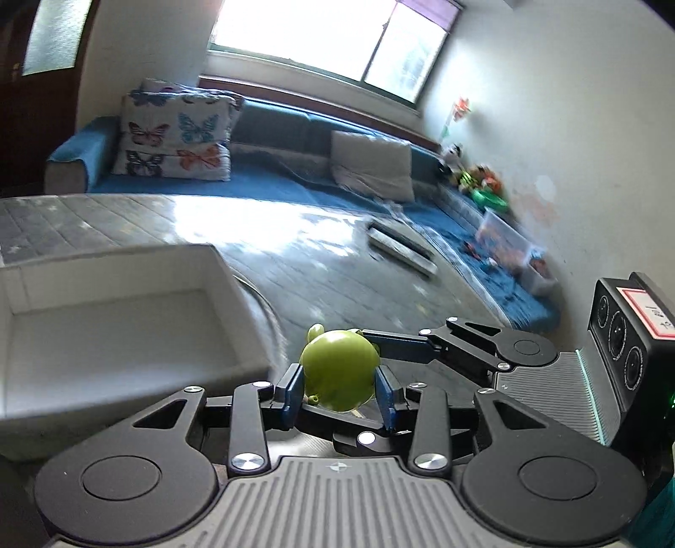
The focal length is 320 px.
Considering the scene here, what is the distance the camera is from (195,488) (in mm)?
48

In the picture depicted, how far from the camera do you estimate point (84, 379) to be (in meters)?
0.215

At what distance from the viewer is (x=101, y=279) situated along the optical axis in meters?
0.274

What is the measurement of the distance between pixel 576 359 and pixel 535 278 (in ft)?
5.756

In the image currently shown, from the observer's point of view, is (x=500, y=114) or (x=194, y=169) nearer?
(x=194, y=169)

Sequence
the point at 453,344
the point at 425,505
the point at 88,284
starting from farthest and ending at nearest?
the point at 88,284, the point at 453,344, the point at 425,505

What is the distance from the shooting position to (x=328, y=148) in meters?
1.862

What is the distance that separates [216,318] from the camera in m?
0.344

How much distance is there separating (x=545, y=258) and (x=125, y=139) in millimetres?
2528

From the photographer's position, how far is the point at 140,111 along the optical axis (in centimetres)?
109.0

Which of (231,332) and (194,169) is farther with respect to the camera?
(194,169)

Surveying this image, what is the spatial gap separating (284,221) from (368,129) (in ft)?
6.053

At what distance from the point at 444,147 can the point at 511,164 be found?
27.63 inches

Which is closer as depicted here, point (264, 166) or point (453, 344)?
point (453, 344)

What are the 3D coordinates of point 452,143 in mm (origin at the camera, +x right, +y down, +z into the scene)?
(959, -1291, 2330)

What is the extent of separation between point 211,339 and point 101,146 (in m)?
1.292

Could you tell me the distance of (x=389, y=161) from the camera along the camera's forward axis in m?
1.919

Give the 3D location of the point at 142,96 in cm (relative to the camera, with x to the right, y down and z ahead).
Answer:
(-97.0, -97.0, 106.8)

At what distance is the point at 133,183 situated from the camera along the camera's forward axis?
110.6 centimetres

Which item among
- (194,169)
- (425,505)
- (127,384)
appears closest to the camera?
(425,505)

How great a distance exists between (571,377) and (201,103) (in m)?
1.666

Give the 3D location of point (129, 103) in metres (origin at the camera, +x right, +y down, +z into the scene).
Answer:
(-1.036, -0.942, 1.052)

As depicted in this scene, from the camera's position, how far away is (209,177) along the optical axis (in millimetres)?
1341
